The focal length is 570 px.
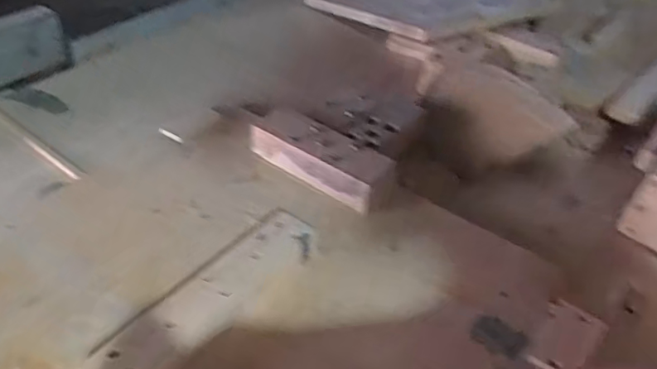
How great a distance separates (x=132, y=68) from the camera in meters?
1.158

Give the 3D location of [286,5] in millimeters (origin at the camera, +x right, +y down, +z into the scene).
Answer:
(-100, -412, 1295)

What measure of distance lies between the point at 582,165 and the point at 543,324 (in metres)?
0.323

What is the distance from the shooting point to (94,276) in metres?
0.662

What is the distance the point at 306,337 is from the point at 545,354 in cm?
24.9

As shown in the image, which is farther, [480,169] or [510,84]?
[510,84]

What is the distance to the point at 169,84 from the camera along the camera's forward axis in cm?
119.7

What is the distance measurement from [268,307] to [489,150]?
1.432 feet

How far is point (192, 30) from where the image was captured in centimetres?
116.1

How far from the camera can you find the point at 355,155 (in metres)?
0.804

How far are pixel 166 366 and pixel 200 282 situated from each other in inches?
4.09

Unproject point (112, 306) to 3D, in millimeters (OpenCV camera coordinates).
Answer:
(-249, 141, 631)

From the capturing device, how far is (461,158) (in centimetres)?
86.4

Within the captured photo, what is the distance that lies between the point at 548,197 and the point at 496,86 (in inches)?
8.22

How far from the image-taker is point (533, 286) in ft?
2.382

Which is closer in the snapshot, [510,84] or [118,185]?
[118,185]

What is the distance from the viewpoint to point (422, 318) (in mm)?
657

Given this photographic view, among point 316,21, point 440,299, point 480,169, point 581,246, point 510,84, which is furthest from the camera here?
point 316,21

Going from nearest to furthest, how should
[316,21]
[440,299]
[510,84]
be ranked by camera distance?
[440,299], [510,84], [316,21]

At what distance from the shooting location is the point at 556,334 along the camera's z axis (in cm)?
65.3

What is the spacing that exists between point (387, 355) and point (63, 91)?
2.481 feet

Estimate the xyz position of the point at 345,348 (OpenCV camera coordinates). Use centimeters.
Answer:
(1.5, 17.4, 61.2)

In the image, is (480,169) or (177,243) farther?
(480,169)
